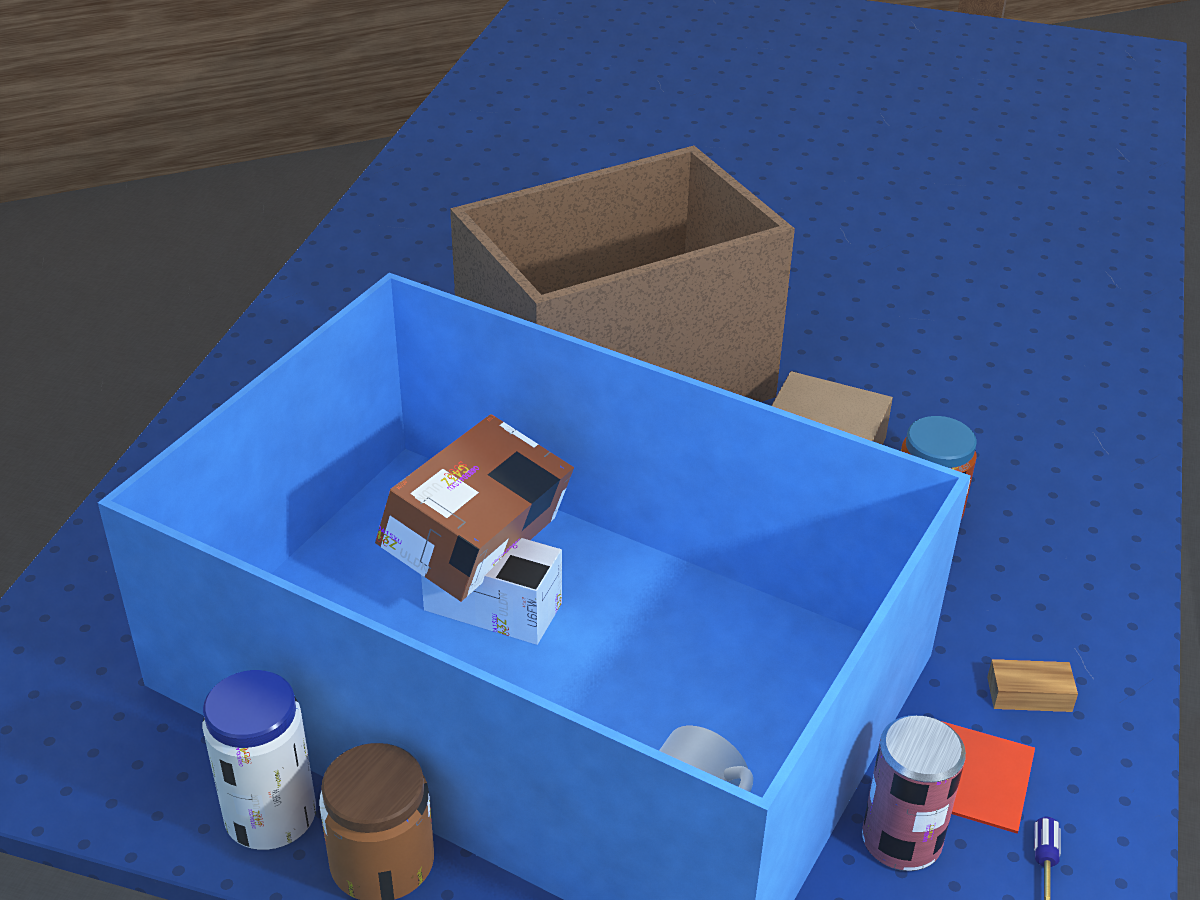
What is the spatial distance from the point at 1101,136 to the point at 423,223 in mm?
991

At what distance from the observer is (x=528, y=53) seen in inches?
94.79

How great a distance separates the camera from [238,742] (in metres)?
1.168

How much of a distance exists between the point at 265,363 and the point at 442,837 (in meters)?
0.702

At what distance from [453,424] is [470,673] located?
0.512 m

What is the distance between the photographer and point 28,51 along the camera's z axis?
3.381 m

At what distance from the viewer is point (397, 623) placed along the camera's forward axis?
145.0cm

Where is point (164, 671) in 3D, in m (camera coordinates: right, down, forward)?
(-0.384, 0.195, 1.355)

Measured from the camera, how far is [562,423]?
1.502m

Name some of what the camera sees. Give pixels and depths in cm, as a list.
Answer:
- jar (377, 822): 115.5 cm
- box (472, 505): 137.9 cm

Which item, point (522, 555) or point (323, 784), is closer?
point (323, 784)

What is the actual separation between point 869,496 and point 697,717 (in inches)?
9.76

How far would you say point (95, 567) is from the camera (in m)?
1.507

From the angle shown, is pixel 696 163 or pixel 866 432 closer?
pixel 866 432

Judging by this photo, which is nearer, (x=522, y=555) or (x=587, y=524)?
(x=522, y=555)

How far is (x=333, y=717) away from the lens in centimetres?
124.9

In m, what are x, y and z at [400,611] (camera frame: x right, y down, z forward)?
(-0.190, 0.153, 1.463)

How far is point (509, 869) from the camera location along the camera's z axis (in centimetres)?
124.1
